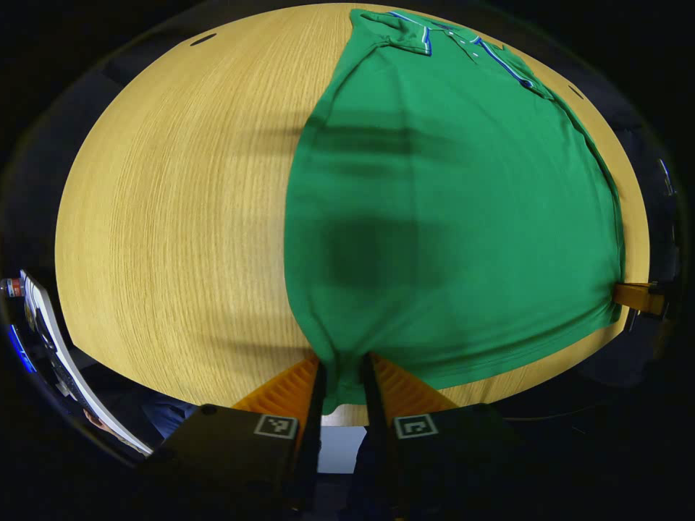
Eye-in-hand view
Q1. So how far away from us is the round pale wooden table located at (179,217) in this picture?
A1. Around 0.128 metres.

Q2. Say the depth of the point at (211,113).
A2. Its depth is about 0.128 metres.

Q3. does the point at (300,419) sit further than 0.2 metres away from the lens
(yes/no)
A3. no

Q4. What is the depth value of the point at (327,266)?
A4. Approximately 0.132 metres.

